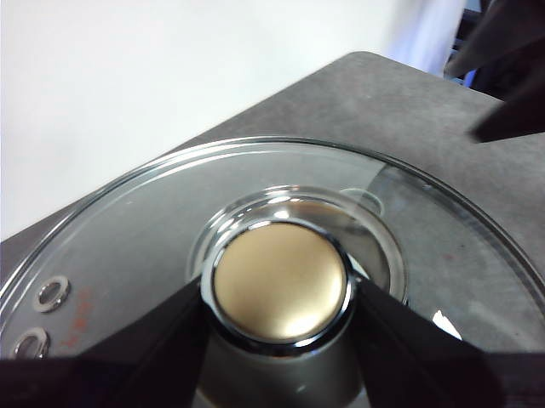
> Which is closer to where the photo was taken from, pixel (367, 164) or pixel (461, 171)?
Pixel (367, 164)
> What's the as-the-crow-flies distance from pixel (367, 164) to pixel (314, 380)? In inches, please. No need to be exact.
Approx. 5 in
> What's the camera depth reading for pixel (348, 111)? In inches, please. No need to be exact.
Approx. 34 in
> How far apart are pixel (30, 14) and pixel (348, 111) in real space, point to point? In inches, please. No need to be exact.
Approx. 24 in
